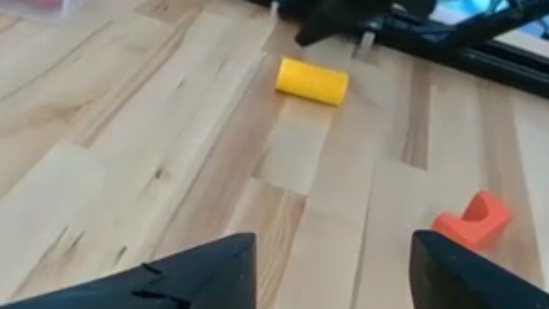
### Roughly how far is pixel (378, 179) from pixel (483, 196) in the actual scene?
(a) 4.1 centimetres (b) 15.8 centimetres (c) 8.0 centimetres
c

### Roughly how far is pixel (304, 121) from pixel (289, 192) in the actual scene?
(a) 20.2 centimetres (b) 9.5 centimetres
b

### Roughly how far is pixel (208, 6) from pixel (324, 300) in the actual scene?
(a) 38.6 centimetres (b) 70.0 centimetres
a

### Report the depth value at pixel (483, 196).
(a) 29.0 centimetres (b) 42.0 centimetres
b

